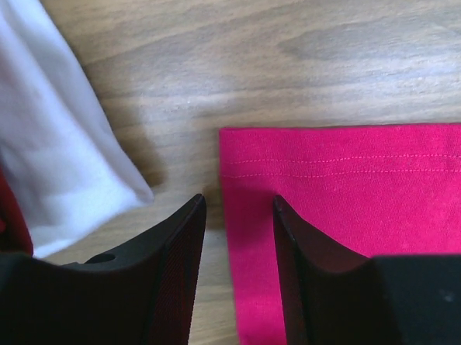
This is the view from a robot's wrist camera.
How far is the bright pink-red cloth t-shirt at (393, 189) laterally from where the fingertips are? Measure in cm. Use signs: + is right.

7.7

